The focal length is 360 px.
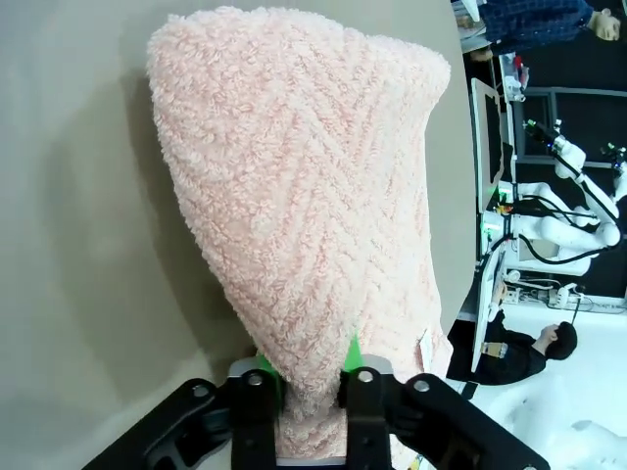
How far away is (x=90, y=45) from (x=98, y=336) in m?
0.103

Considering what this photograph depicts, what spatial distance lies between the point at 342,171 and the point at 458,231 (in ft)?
1.610

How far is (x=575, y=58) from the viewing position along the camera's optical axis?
257.9 cm

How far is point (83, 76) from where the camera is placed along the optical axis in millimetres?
94

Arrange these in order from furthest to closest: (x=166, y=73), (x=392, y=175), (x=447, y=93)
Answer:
(x=447, y=93) > (x=392, y=175) > (x=166, y=73)

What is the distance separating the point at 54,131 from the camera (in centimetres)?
9.0

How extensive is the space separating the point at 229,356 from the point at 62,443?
3.52 inches

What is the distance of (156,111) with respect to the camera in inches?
3.62

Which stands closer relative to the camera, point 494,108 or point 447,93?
point 447,93

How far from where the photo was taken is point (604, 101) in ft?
8.328

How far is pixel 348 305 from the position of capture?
4.48 inches

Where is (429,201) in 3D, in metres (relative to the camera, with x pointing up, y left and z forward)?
(0.047, -0.139, 0.406)

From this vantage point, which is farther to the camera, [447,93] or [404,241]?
[447,93]

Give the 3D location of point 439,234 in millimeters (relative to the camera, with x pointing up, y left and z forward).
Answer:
(8, -168, 451)

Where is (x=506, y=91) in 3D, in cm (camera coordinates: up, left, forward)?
(161.7, -210.9, 322.5)

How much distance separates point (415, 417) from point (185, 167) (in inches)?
4.03

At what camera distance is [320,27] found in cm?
10.5

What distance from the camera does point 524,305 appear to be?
3.884 metres

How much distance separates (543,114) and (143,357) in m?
4.292

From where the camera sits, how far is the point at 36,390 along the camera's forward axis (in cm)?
8.6

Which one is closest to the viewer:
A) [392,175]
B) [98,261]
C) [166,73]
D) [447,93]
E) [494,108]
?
[166,73]

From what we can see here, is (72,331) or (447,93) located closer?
(72,331)

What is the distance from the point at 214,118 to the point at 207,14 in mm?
33
